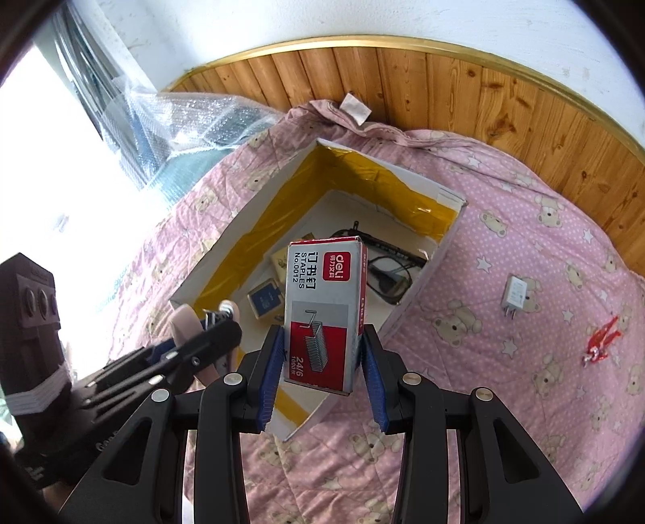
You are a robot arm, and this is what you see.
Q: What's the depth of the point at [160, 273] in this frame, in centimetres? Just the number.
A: 48.1
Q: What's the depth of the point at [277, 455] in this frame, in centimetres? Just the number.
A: 26.8
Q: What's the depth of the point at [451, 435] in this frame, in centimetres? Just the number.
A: 21.4
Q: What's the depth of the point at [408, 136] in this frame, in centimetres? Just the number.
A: 39.3
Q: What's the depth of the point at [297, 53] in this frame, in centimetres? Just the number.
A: 38.4
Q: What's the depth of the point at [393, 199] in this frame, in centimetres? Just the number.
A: 33.5
